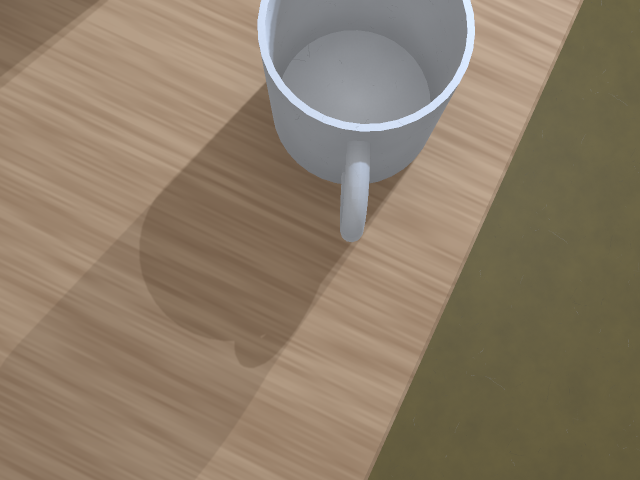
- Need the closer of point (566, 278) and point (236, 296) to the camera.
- Point (236, 296).
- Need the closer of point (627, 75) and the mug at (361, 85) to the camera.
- The mug at (361, 85).
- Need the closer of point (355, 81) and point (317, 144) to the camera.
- Point (317, 144).
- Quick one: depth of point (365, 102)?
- Approx. 14.3 inches.
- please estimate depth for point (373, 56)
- Approx. 14.5 inches.
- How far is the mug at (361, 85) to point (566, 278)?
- Approx. 40.1 inches.
